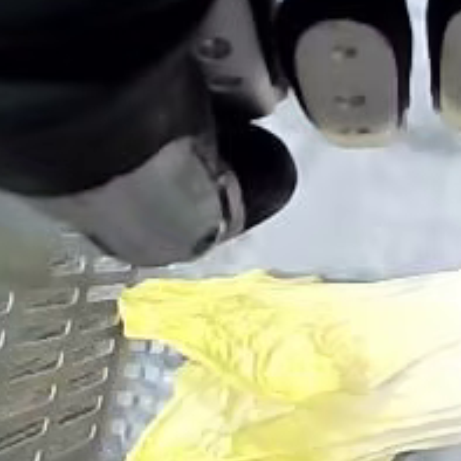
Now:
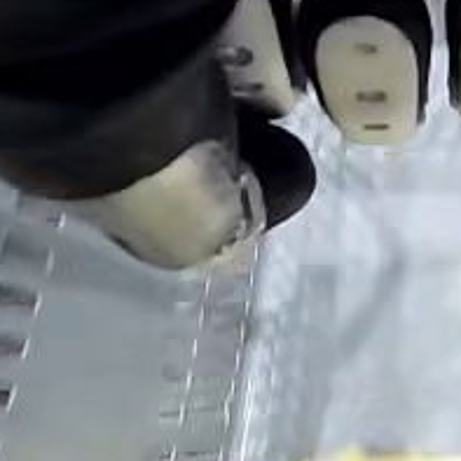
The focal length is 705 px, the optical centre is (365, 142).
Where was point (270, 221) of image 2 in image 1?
on the gripper
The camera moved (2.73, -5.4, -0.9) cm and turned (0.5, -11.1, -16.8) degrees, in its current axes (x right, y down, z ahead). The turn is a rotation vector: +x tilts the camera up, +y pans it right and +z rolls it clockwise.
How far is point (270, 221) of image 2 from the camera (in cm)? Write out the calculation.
Same point in image 1: it moves with the camera, so can't triangulate
Estimated depth ≈ 11.5 cm
